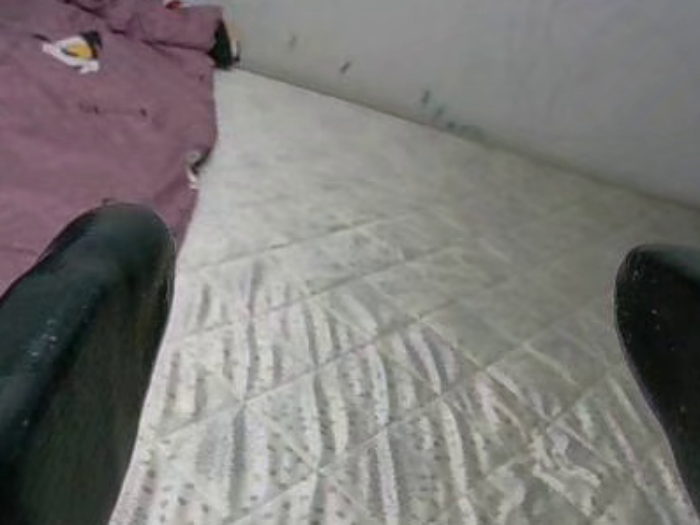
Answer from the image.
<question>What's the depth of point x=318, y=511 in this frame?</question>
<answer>23.6 inches.</answer>
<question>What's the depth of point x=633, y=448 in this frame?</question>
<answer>32.1 inches.</answer>
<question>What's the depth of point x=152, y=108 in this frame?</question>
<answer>41.1 inches.</answer>
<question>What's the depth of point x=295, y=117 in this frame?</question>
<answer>51.3 inches.</answer>
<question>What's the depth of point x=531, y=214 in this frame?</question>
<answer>51.5 inches.</answer>
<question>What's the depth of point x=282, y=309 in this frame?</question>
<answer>31.8 inches.</answer>
